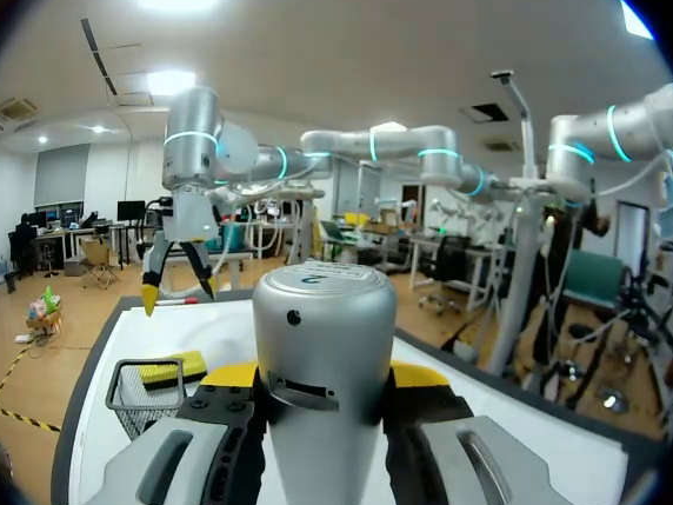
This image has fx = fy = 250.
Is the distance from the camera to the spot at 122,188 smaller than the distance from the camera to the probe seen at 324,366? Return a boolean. False
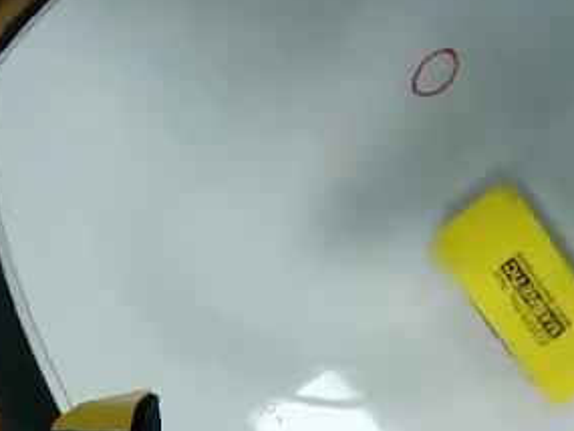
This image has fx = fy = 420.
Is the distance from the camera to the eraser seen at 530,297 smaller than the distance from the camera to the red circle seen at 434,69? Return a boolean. True
